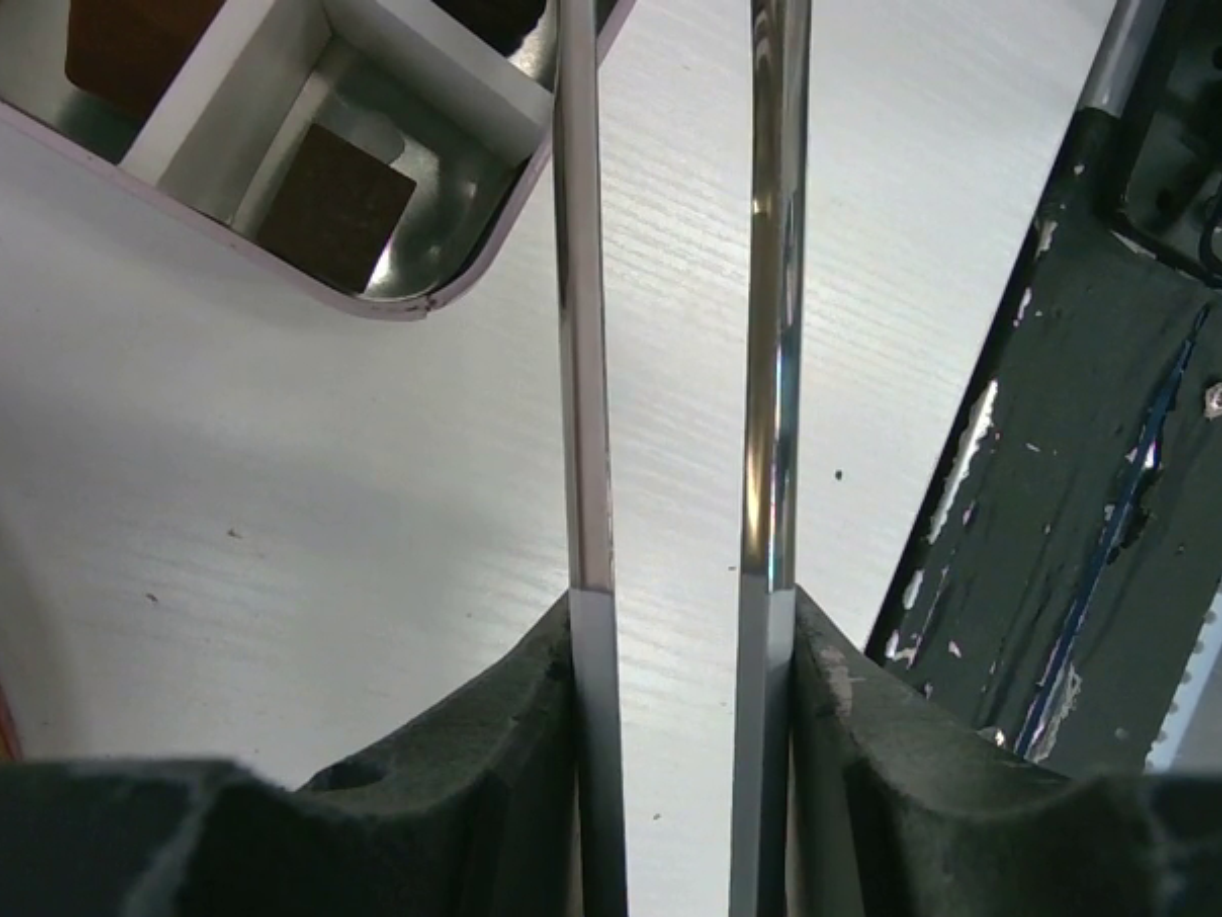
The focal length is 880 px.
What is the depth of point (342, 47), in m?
0.169
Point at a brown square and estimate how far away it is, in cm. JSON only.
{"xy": [340, 197], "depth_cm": 15.4}
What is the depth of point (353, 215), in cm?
15.6
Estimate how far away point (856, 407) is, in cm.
22.9
